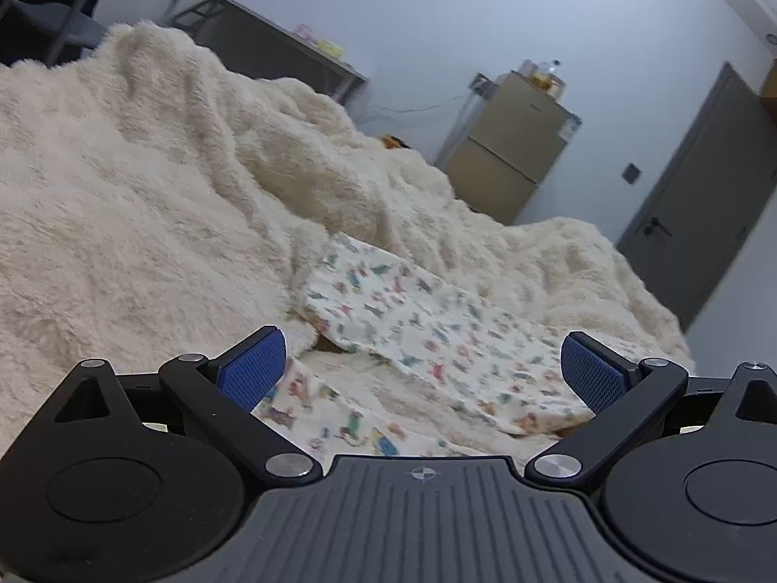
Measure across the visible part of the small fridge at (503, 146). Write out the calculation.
Physical size: about 40.5 cm
Edges: (471, 124), (546, 175)
Size in pixels = sqrt((546 - 471)^2 + (175 - 124)^2) = 91 px
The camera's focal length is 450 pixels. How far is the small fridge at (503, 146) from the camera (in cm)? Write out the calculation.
Distance from the camera = focal length * physical size / size in pixels = 450 * 40.5 / 91 = 200.3 cm
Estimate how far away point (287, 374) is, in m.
0.273
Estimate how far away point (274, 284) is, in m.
0.404
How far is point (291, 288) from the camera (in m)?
0.415
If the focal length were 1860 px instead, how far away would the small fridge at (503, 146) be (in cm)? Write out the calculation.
Distance from the camera = focal length * physical size / size in pixels = 1860 * 40.5 / 91 = 827.8 cm
